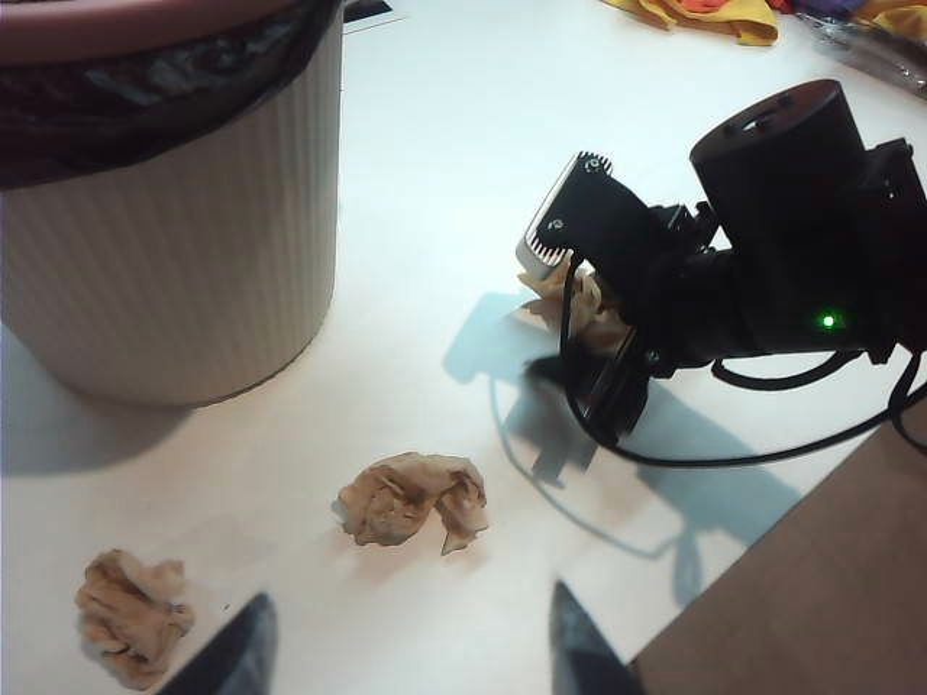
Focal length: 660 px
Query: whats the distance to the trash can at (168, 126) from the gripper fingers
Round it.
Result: 17 cm.
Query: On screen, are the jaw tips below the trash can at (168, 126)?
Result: Yes.
